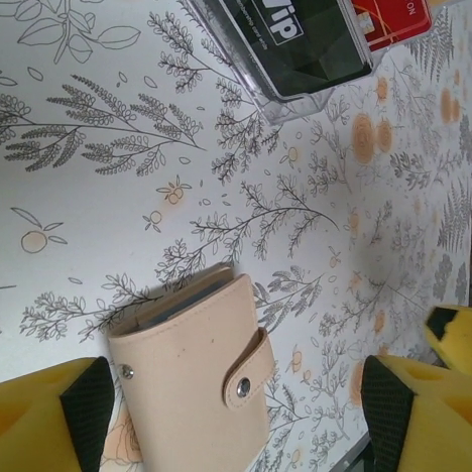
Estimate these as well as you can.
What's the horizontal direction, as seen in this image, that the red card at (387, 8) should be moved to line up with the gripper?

left

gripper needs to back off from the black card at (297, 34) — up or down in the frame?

down

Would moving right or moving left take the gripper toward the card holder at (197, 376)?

left

